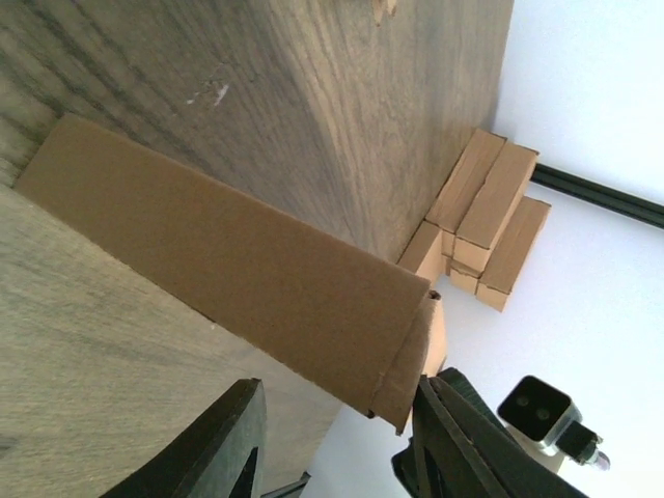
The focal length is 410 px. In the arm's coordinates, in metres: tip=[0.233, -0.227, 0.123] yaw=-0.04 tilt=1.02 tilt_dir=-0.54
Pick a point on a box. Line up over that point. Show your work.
Box: at (239, 280)
Where the gripper would land: (53, 206)
Error right in the image ≈ 0.005 m
Error up in the image ≈ 0.017 m (as if seen from straight overhead; perspective puts the point's pixel below the landing spot)
Image right, in the arm's axes = (cos(yaw), sin(yaw)) = (cos(-0.04), sin(-0.04)) = (0.999, -0.040)
Image up, in the arm's axes = (-sin(yaw), cos(yaw)) = (0.040, 0.999)
Move = error right × image right + error up × image up = 0.005 × (0.999, -0.040) + 0.017 × (0.040, 0.999) = (0.006, 0.017) m
New position = tip + move = (0.233, -0.227) + (0.006, 0.017) = (0.239, -0.210) m
Distance to move = √(0.006² + 0.017²) = 0.018 m
Already lined up (within 0.02 m)? 0.018 < 0.02, so yes
